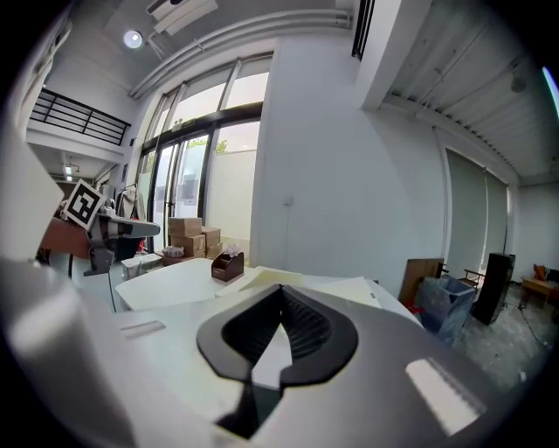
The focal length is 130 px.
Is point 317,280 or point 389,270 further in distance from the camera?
point 389,270

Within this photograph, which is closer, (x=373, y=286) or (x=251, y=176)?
(x=373, y=286)

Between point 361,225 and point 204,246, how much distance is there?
5.254 ft

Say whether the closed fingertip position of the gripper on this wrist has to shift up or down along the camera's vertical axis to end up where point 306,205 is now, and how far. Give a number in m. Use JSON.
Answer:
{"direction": "up", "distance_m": 0.207}

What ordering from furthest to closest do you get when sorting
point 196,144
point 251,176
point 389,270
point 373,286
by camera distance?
point 196,144
point 251,176
point 389,270
point 373,286

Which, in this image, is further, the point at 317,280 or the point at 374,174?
the point at 374,174

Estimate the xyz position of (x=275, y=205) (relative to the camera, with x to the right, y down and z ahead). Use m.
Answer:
(-0.061, -0.160, 1.314)

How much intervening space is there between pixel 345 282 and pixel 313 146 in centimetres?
125.0

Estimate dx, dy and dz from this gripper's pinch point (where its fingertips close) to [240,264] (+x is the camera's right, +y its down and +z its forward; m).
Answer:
(-0.220, 0.187, 0.586)

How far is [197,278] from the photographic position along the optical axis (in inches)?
22.37

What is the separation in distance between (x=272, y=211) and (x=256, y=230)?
0.841ft

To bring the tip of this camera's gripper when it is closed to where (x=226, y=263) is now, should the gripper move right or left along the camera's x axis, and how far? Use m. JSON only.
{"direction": "left", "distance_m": 0.280}

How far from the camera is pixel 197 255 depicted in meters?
1.134

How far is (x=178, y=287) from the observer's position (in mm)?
456

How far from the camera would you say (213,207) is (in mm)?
1838

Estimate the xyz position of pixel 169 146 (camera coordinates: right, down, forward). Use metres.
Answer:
(-2.349, -1.554, 2.037)

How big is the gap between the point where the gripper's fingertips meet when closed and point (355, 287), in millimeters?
530

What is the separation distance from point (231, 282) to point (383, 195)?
1.473 meters

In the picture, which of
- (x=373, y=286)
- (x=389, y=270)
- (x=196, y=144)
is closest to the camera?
(x=373, y=286)

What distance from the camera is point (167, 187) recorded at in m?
1.999

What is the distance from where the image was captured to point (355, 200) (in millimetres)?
1169

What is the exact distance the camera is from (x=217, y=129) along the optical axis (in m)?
1.769

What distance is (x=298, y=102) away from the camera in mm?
1241

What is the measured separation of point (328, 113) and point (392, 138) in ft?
2.517

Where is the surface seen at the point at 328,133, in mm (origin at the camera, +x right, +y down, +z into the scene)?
(493, -917, 1194)

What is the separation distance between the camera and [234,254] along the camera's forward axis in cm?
66.5

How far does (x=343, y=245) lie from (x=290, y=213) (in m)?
0.603
